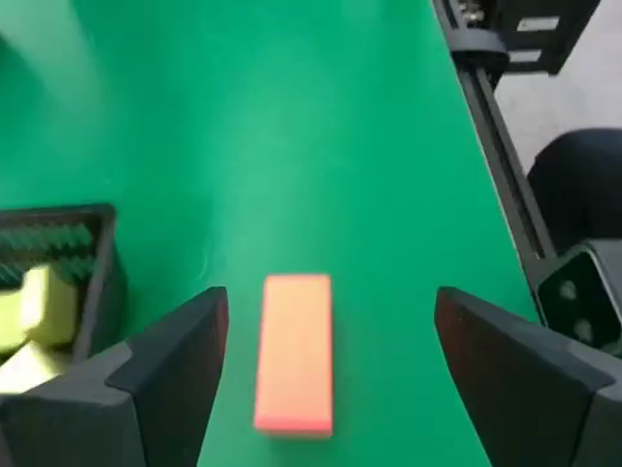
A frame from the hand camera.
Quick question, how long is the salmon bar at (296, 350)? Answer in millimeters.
Roughly 65 mm.

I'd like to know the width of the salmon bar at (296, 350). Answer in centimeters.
Roughly 3.0 cm.

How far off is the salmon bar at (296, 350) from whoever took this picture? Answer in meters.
Roughly 0.172 m.

